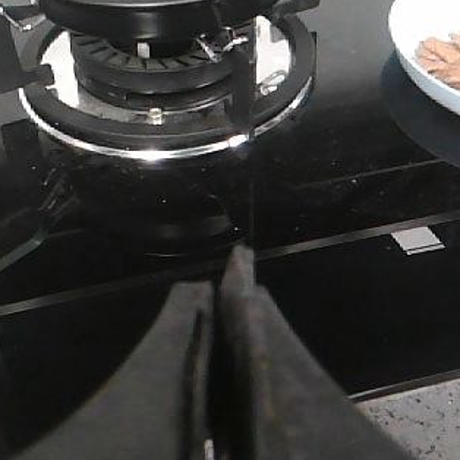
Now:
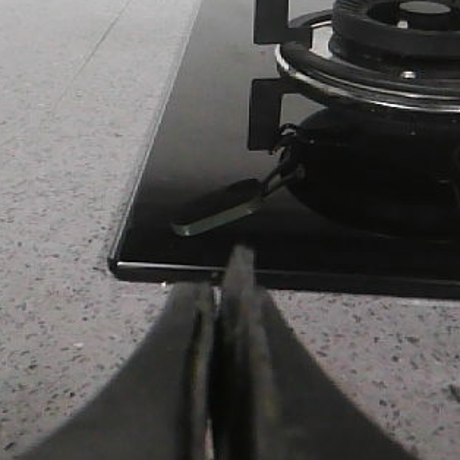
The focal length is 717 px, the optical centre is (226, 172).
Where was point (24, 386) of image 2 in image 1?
out of view
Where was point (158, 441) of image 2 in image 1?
on the gripper
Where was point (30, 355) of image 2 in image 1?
out of view
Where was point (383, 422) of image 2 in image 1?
out of view
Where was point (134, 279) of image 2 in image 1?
out of view
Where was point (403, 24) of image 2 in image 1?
[142, 53]
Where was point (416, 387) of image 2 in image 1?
out of view
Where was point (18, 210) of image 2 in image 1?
out of view
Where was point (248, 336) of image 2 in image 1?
on the gripper
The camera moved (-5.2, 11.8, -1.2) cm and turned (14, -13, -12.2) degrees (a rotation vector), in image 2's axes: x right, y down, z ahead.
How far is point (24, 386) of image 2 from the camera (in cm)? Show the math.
Match in image 1: out of view, so can't triangulate
Depth ≈ 20.2 cm
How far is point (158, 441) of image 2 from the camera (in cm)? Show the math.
Match in image 1: it moves with the camera, so can't triangulate
Depth ≈ 7.1 cm
